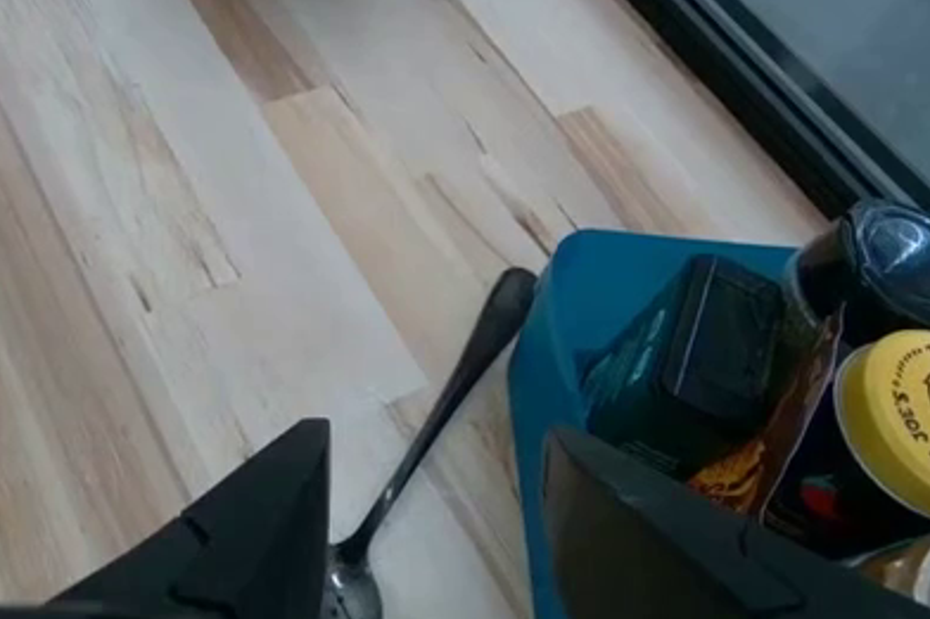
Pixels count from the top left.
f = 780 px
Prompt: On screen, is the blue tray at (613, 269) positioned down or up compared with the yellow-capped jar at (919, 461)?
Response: up

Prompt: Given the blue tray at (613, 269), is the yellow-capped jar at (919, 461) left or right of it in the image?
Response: right

